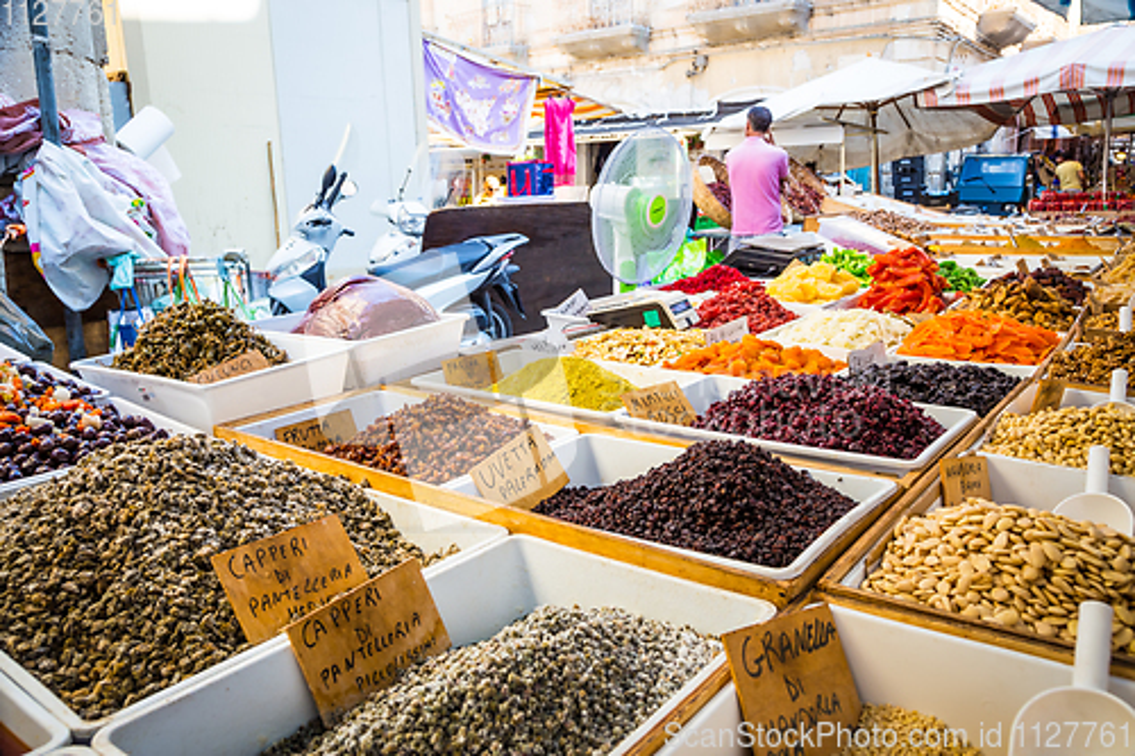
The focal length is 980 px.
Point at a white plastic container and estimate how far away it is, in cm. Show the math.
Position in the image: (648, 457)
Endpoints: (457, 480), (866, 516)
Span in pixels = sqrt((866 - 457)**2 + (516 - 480)**2) = 411 px
Actual span ~ 62.3 cm
Distance = focal length * actual span / span in pixels = 980 * 62.3 / 411 = 148.5 cm
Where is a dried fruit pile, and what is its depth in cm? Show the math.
Position in the image: (713, 505)
Endpoints: (541, 502), (852, 507)
Span in pixels = sqrt((852 - 541)**2 + (507 - 502)**2) = 311 px
Actual span ~ 39.4 cm
Distance = focal length * actual span / span in pixels = 980 * 39.4 / 311 = 124.2 cm
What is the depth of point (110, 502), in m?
1.12
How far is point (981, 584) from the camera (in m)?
1.08
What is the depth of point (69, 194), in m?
2.12
